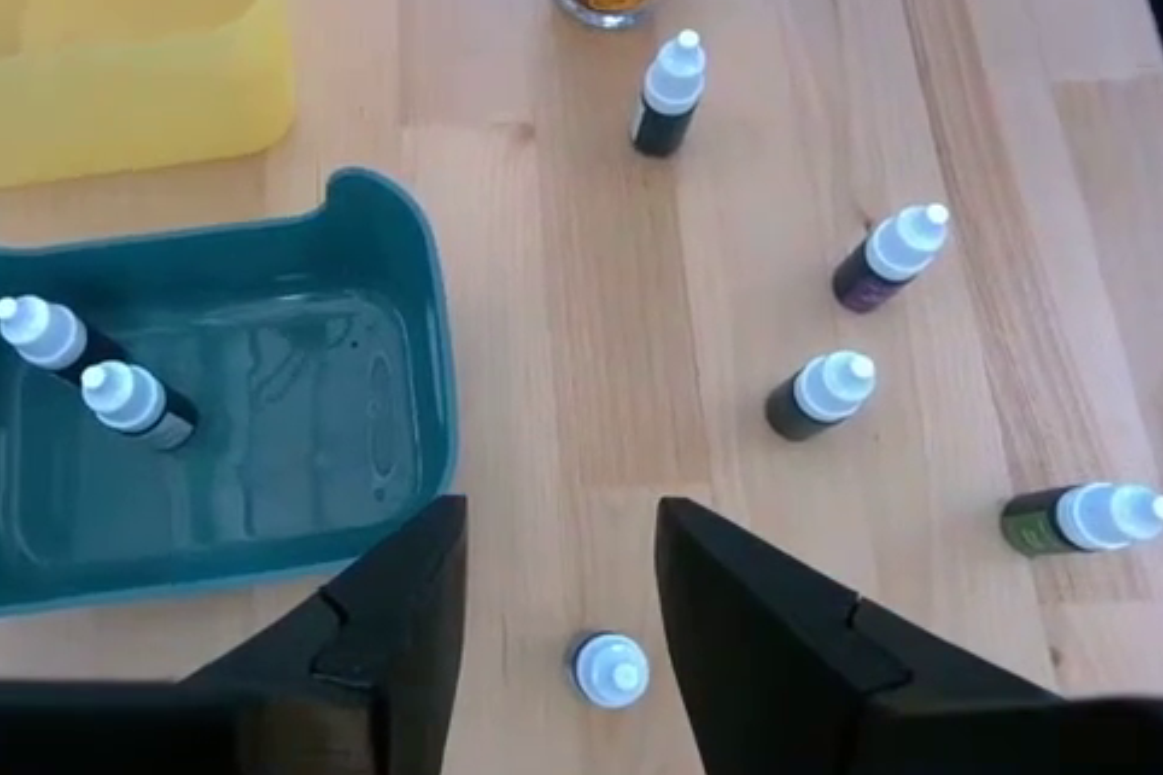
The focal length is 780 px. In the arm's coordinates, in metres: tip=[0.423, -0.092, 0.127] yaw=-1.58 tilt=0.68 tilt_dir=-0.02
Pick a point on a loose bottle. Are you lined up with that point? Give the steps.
Loose bottle: at (609, 672)
Where the gripper would land, going straight down: (519, 599)
Error right in the image ≈ 0.020 m
Error up in the image ≈ -0.021 m
Image right, in the arm's axes = (cos(yaw), sin(yaw)) = (cos(-1.58), sin(-1.58)) = (-0.009, -1.000)
Image up, in the arm's axes = (-sin(yaw), cos(yaw)) = (1.000, -0.009)
Move = error right × image right + error up × image up = 0.020 × (-0.009, -1.000) + (-0.021) × (1.000, -0.009) = (-0.021, -0.020) m
New position = tip + move = (0.423, -0.092) + (-0.021, -0.020) = (0.402, -0.112) m
Length of the move = √((-0.021)² + (-0.020)²) = 0.029 m
Lined up (within 0.02 m)? 0.029 ≥ 0.02, so no
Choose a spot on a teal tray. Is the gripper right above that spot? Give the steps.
Teal tray: at (288, 411)
Where the gripper would land, going straight down: (519, 599)
Error right in the image ≈ -0.073 m
Error up in the image ≈ 0.057 m
Image right, in the arm's axes = (cos(yaw), sin(yaw)) = (cos(-1.58), sin(-1.58)) = (-0.009, -1.000)
Image up, in the arm's axes = (-sin(yaw), cos(yaw)) = (1.000, -0.009)
Move = error right × image right + error up × image up = -0.073 × (-0.009, -1.000) + 0.057 × (1.000, -0.009) = (0.058, 0.072) m
New position = tip + move = (0.423, -0.092) + (0.058, 0.072) = (0.481, -0.020) m
Length of the move = √(0.058² + 0.072²) = 0.092 m
Lined up (within 0.02 m)? 0.092 ≥ 0.02, so no
